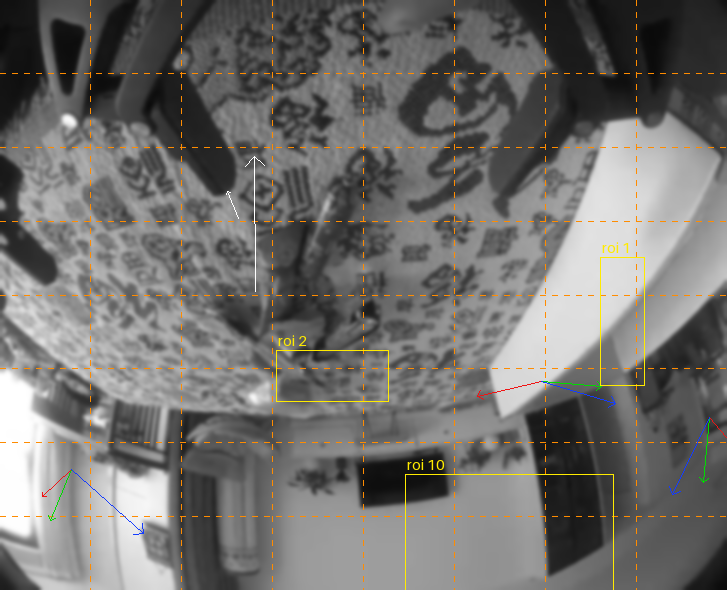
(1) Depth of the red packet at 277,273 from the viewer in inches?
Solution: 8.5
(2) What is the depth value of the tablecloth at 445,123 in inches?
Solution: 6.1
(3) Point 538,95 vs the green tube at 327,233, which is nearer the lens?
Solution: point 538,95
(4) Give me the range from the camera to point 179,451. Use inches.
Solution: 76.6
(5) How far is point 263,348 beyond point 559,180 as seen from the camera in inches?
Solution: 5.2
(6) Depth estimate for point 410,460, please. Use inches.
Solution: 101.2
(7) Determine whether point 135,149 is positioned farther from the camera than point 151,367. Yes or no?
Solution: no
